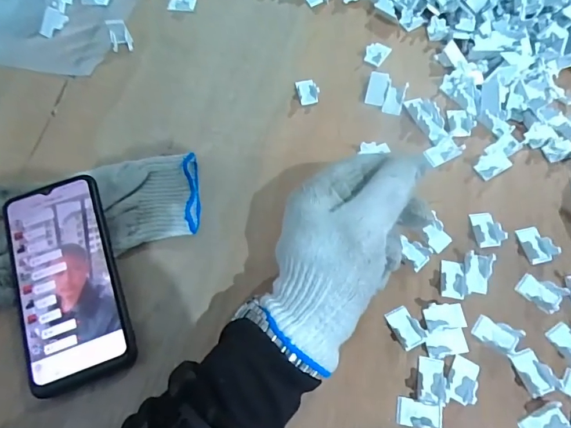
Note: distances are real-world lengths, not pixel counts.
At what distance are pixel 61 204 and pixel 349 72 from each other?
295 mm

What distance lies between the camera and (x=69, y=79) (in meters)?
0.435

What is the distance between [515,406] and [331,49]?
1.170 ft

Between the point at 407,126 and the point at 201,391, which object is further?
the point at 407,126

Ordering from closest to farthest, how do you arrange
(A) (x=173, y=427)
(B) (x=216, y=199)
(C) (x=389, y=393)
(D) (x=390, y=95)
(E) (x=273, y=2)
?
(A) (x=173, y=427)
(C) (x=389, y=393)
(B) (x=216, y=199)
(D) (x=390, y=95)
(E) (x=273, y=2)

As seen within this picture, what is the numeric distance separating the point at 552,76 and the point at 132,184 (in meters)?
0.408

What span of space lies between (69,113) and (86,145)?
5.1cm

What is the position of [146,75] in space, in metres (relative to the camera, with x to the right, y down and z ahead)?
(-0.145, -0.144, 0.434)

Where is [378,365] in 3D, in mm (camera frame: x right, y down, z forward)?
(69, 111, 307)

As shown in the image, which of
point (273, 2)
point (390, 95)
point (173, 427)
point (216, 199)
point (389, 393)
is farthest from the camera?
point (273, 2)

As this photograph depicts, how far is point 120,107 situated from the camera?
1.361 feet

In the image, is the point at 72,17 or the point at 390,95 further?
the point at 72,17

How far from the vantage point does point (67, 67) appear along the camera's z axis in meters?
0.441

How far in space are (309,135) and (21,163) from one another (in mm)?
271

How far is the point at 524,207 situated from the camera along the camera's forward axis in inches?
13.93

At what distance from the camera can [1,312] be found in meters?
0.320

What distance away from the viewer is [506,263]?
33.2 centimetres

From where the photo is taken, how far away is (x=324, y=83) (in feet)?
1.367

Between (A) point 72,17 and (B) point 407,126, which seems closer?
(B) point 407,126

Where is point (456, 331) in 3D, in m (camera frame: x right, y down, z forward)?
(0.129, 0.088, 0.313)

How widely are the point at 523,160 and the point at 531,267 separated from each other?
0.325 ft

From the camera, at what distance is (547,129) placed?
378 mm

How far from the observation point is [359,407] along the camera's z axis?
0.968 ft
